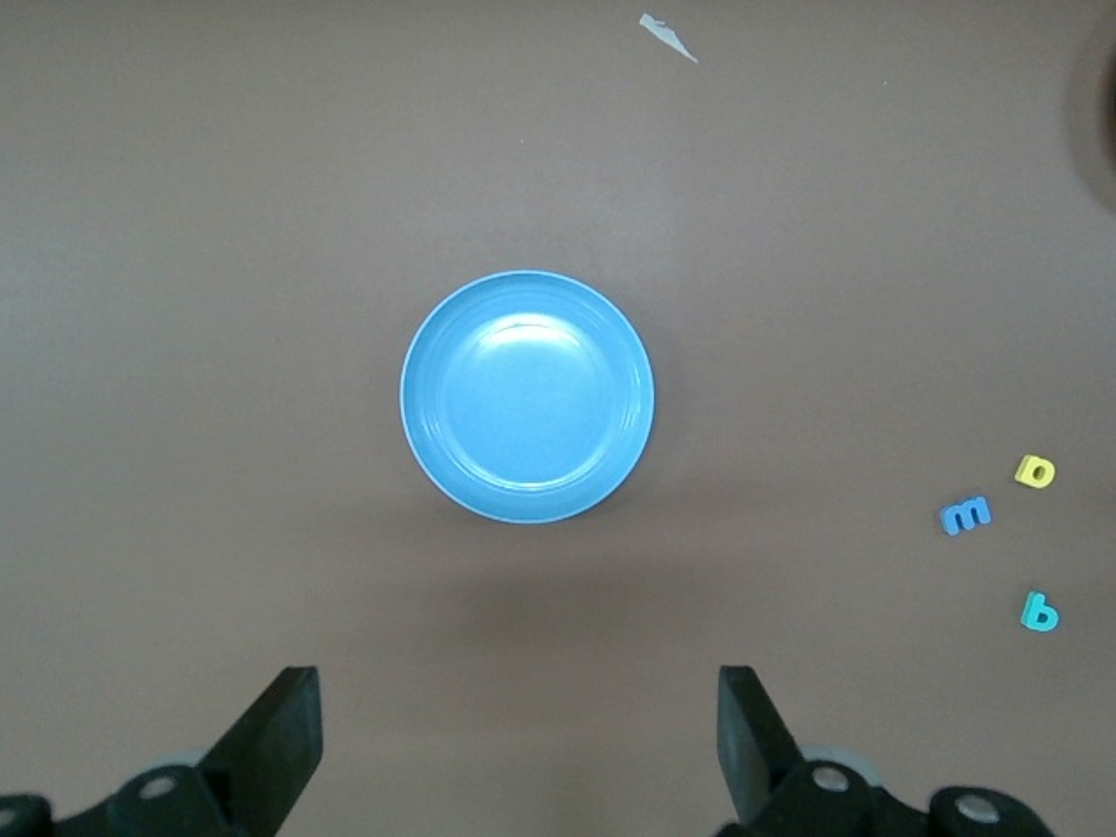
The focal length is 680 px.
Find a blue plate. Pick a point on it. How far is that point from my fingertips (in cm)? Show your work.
Where the fingertips would meet: pixel (521, 681), depth: about 16.4 cm
Blue plate: pixel (525, 387), depth: about 54.5 cm
Ahead = object depth - fingertip depth = 54.5 - 16.4 = 38.1 cm
Right of the fingertips: about -2.0 cm
Down from the fingertips: about -9.3 cm
Total distance = sqrt(ahead^2 + right^2 + down^2) = sqrt(38.1^2 + (-2.0)^2 + (-9.3)^2) = 39.3 cm
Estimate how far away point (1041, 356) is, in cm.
54.5
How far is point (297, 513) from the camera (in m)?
0.56
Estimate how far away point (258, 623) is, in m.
0.57
